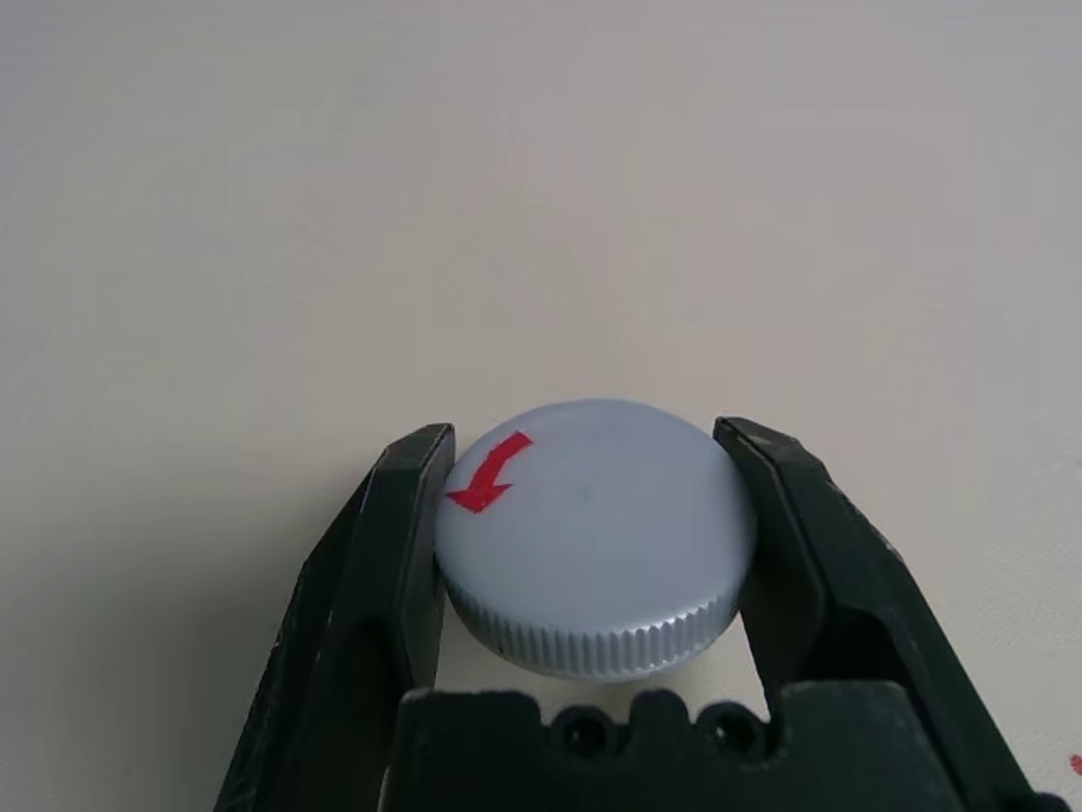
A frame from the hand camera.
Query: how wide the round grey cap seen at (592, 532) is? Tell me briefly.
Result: 4.5 centimeters wide.
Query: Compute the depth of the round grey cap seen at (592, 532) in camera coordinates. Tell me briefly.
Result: Estimated at 9.4 centimeters.
